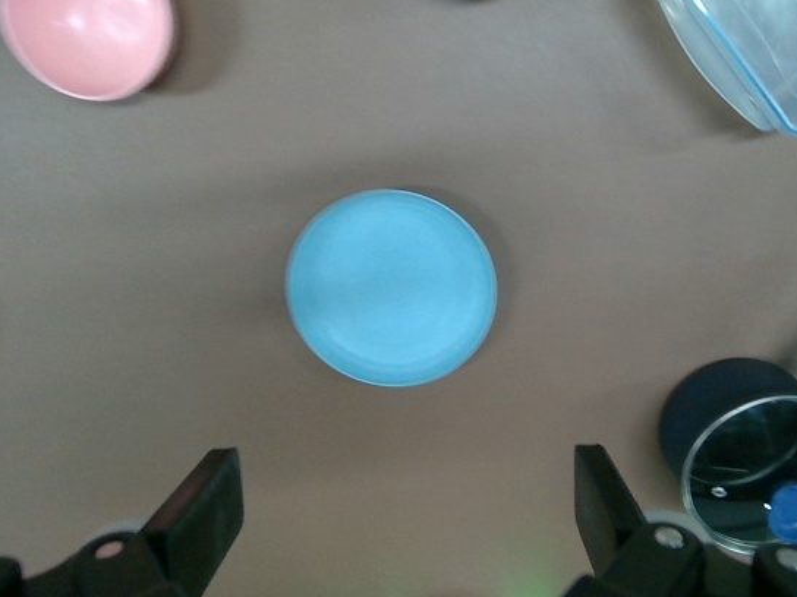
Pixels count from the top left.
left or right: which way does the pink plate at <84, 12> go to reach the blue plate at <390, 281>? right
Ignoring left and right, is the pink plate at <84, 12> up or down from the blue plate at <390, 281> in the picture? up
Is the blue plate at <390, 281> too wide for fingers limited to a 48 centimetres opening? No
